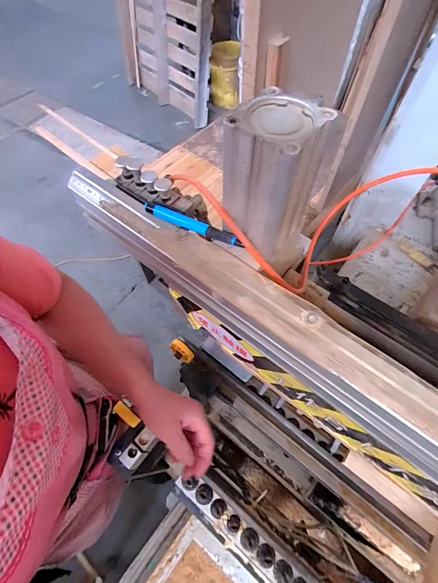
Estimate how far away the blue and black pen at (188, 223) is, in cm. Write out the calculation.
Edge pixels: (144, 206), (243, 246)
True size across the view ≈ 11.4 cm
Size in the image = sqrt((243 - 144)^2 + (246 - 206)^2) = 107 px
Focal length ≈ 300 px
Depth = focal length * true size / size in the image = 300 * 11.4 / 107 = 32.0 cm
